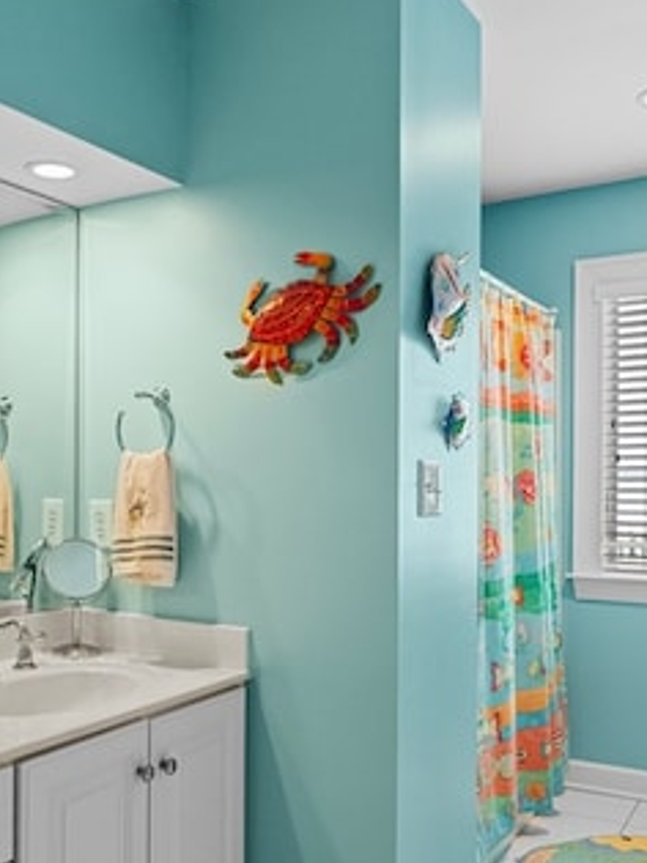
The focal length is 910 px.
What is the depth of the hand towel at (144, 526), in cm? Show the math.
Edge pixels: (145, 451), (144, 586)
Physical span: about 33.2 cm
Apparent span = sqrt((145 - 144)^2 + (586 - 451)^2) = 135 px
Depth = focal length * physical span / apparent span = 910 * 33.2 / 135 = 223.8 cm
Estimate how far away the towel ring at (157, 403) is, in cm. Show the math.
Edge pixels: (166, 387), (166, 453)
Physical span: about 16.6 cm
Apparent span = 453 - 387 = 66 px
Depth = focal length * physical span / apparent span = 910 * 16.6 / 66 = 228.9 cm
